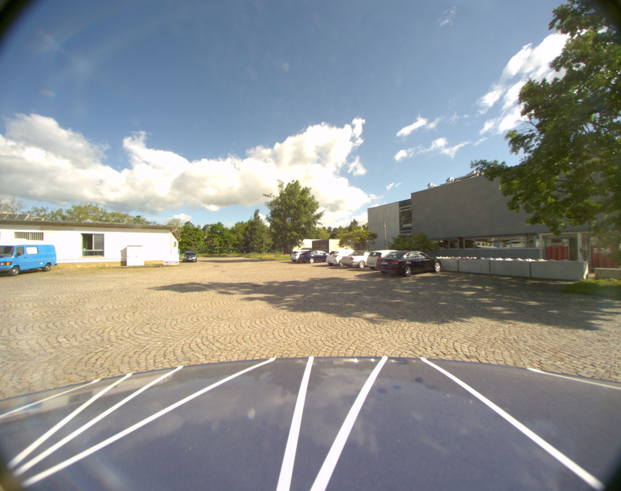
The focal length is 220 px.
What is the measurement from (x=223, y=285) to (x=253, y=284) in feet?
5.20

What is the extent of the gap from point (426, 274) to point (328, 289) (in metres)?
7.14

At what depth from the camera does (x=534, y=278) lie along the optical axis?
10551 mm

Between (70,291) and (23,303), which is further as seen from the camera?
(70,291)

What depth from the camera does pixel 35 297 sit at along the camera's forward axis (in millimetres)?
8251

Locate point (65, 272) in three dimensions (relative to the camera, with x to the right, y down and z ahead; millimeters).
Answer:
(-18979, 1930, 16794)

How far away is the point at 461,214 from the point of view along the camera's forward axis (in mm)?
23421

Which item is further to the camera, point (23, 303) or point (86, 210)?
point (86, 210)

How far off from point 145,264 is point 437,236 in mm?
32328

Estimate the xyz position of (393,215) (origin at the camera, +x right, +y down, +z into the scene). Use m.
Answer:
(11.69, -4.60, 31.27)

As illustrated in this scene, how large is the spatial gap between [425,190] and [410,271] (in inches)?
746

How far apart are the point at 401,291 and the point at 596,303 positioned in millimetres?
5384

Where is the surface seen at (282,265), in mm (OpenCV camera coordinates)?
(-3064, 1848, 22727)

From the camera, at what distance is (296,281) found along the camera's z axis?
41.6 ft

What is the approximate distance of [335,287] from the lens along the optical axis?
10.4 metres

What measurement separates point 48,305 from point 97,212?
7641 cm

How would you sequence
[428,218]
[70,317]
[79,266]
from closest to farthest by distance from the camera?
[70,317], [79,266], [428,218]

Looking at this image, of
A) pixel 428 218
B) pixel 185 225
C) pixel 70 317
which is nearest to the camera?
pixel 70 317

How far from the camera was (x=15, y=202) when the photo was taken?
51.3 m

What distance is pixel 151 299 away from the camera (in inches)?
321

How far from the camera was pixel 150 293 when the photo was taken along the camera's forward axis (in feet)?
30.6

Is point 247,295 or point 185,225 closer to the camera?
point 247,295

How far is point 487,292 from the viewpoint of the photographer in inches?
332
